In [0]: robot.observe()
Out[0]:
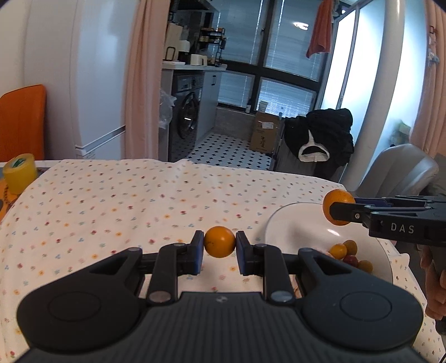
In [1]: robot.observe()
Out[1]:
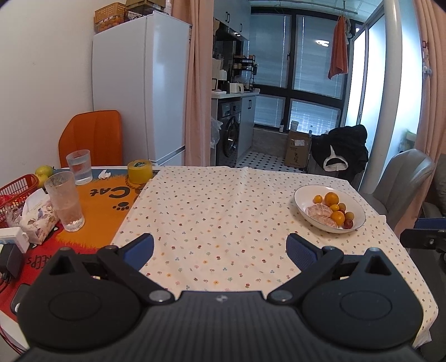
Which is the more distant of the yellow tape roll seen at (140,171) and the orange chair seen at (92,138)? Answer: orange chair
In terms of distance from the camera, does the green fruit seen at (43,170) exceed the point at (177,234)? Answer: Yep.
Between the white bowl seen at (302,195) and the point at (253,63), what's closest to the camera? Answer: white bowl seen at (302,195)
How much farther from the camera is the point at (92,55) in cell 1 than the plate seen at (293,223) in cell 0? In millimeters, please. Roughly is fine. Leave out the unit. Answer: 668
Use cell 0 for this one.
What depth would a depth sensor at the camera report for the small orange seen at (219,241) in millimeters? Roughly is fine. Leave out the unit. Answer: 136
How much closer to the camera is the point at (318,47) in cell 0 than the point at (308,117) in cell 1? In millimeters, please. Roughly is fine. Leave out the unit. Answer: 1245
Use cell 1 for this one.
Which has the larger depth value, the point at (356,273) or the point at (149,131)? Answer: point at (149,131)
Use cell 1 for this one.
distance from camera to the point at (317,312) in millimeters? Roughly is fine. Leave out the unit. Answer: 48
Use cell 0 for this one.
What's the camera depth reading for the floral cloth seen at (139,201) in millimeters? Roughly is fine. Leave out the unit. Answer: 313
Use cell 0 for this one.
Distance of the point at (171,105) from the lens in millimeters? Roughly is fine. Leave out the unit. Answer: 1325
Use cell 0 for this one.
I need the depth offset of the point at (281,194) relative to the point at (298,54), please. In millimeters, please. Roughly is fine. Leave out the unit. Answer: -1712
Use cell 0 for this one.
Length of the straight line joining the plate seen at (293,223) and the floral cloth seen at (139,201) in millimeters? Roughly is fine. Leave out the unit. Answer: 239
